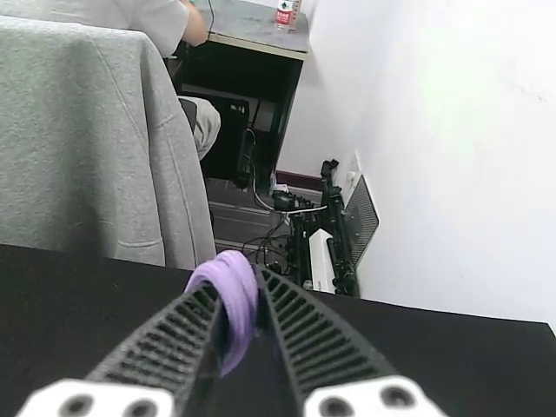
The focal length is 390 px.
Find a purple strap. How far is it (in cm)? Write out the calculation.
Position in the image: (228, 271)
Endpoints: (210, 260), (247, 348)
Span in the image = √((247 − 210)² + (348 − 260)²) = 95 px
Real span ≈ 2.9 cm
Distance from the camera = focal length × real span ÷ span in the image = 390 × 2.9 ÷ 95 = 11.9 cm
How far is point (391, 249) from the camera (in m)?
1.15
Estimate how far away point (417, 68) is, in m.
1.16
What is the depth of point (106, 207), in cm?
64.9
